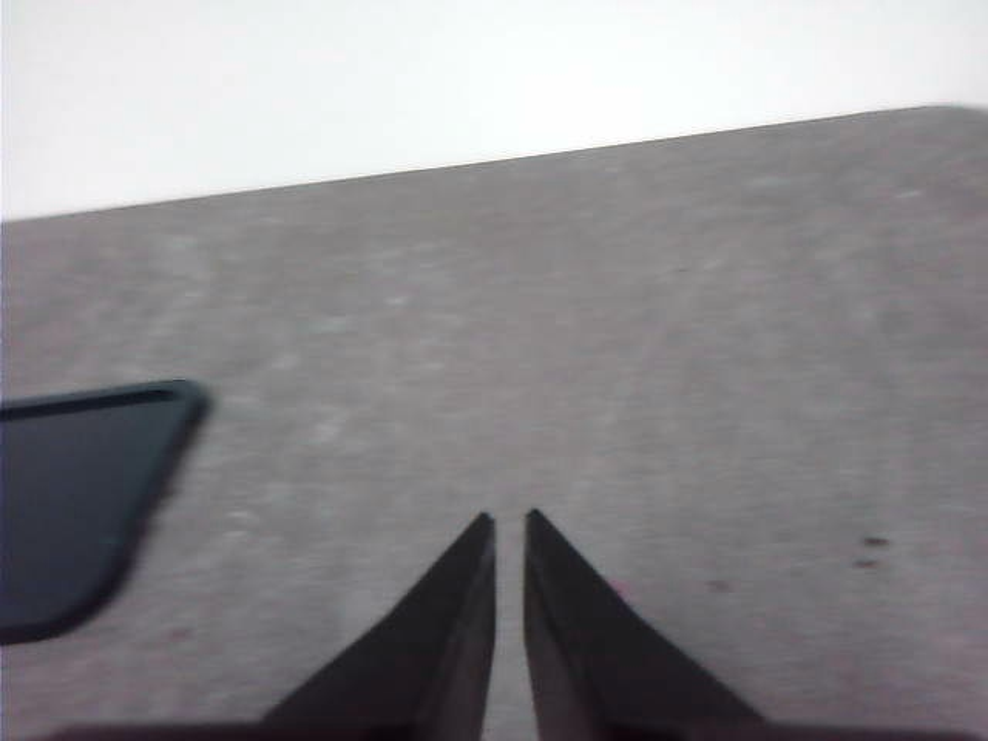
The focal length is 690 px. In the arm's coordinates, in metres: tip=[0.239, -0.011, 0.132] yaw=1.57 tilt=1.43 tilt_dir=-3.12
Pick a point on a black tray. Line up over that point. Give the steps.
Black tray: pixel (77, 494)
Spot straight below the gripper: below the image
Offset right in the image ≈ -0.218 m
Offset up in the image ≈ 0.162 m
Image right, in the arm's axes = (cos(yaw), sin(yaw)) = (cos(1.57), sin(1.57)) = (0.001, 1.000)
Image up, in the arm's axes = (-sin(yaw), cos(yaw)) = (-1.000, 0.001)
Move = offset right · image right + offset up · image up = -0.218 · (0.001, 1.000) + 0.162 · (-1.000, 0.001) = (-0.162, -0.218) m
Goal = tip + move = (0.239, -0.011) + (-0.162, -0.218) = (0.077, -0.229) m
Length of the move = √((-0.162)² + (-0.218)²) = 0.272 m
Lined up before the move (within 0.02 m)? 0.272 ≥ 0.02, so no
